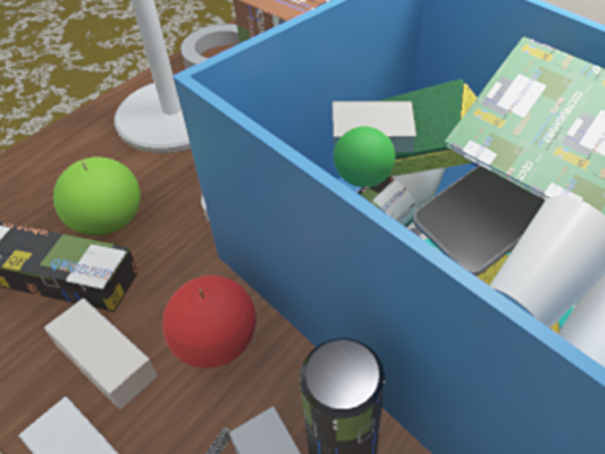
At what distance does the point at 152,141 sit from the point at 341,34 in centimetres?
28.9

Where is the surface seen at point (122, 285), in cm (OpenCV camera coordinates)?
(-16.8, 5.4, 57.2)

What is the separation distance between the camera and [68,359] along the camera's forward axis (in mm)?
540

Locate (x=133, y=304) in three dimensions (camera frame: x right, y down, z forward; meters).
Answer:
(-0.158, 0.072, 0.573)

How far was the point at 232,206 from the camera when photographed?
1.621 ft

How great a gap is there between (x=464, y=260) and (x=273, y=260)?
15.7 cm

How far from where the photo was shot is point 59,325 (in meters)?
0.53

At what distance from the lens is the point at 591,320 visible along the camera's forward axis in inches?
15.05

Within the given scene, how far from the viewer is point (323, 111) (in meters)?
0.57

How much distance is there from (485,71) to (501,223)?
0.20 meters

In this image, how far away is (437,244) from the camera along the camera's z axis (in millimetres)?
455

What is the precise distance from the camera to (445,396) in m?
0.39

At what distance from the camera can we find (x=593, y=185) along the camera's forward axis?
40.7cm

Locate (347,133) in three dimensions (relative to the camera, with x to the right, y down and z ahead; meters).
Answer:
(0.036, -0.074, 0.452)

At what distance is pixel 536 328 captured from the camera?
11.07 inches
